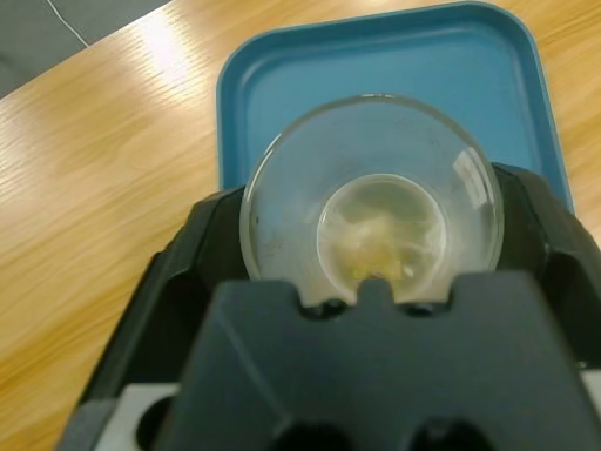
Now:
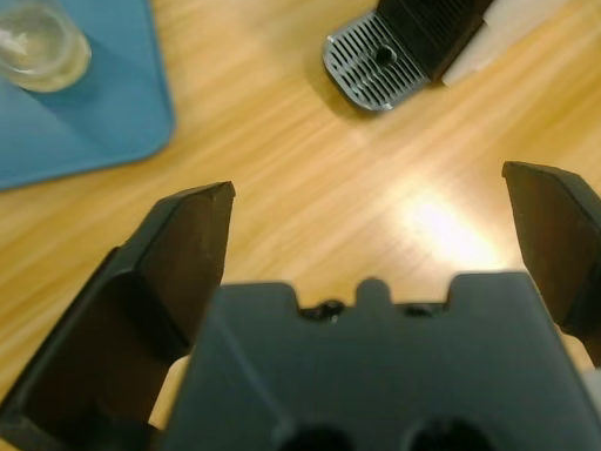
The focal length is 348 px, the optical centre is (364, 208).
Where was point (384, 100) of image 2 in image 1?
out of view
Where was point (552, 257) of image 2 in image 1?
on the gripper
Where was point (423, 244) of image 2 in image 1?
out of view
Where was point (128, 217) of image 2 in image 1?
out of view
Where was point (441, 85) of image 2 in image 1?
out of view
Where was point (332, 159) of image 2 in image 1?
out of view
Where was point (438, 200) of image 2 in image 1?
out of view
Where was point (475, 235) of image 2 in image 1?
out of view
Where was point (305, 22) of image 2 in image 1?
out of view
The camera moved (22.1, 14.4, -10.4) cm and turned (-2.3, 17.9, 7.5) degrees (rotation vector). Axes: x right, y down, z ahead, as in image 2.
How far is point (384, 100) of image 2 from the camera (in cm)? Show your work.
Match in image 1: out of view, so can't triangulate
Depth ≈ 30.7 cm
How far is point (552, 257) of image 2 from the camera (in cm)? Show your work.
Match in image 1: it moves with the camera, so can't triangulate
Depth ≈ 9.2 cm
